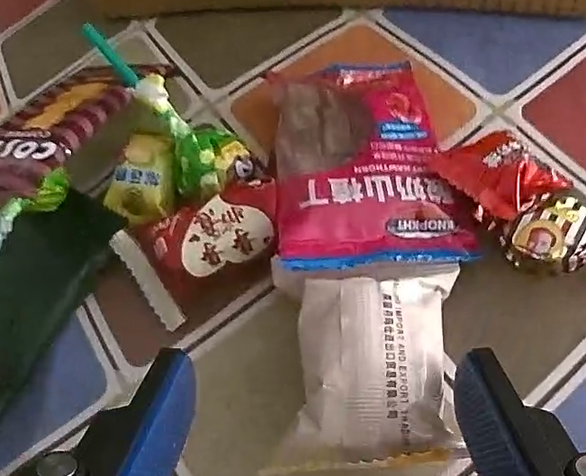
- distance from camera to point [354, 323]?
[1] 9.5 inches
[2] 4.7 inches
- 2
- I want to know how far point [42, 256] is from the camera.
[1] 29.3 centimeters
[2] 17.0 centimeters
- 2
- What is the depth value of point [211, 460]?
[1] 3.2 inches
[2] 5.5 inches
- 2
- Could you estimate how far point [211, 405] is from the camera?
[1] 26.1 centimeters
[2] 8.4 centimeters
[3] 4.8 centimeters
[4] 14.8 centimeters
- 4
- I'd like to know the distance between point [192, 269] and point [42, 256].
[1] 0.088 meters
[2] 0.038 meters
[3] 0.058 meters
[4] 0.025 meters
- 3
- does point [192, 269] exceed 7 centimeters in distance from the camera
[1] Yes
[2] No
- 1
